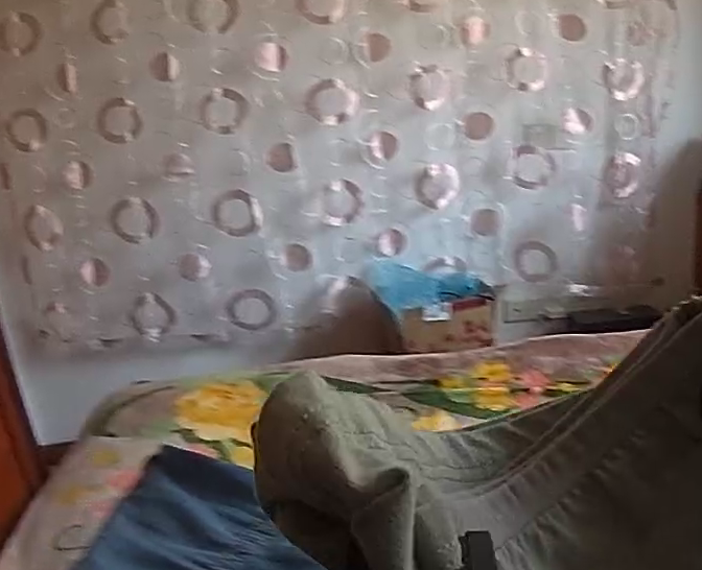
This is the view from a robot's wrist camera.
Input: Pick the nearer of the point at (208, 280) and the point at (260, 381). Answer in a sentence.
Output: Comparing the point at (208, 280) and the point at (260, 381), the smaller distance from the camera belongs to the point at (260, 381).
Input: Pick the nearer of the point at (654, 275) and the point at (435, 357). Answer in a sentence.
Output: Comparing the point at (654, 275) and the point at (435, 357), the smaller distance from the camera belongs to the point at (435, 357).
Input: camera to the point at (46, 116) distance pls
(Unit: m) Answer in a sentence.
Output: The depth of the point at (46, 116) is 1.82 metres.
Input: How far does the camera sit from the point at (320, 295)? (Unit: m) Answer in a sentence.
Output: From the lens, the point at (320, 295) is about 2.01 metres away.
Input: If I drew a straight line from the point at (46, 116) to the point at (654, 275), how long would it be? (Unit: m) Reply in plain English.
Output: Straight-line distance, the point at (46, 116) to the point at (654, 275): 2.05 metres.
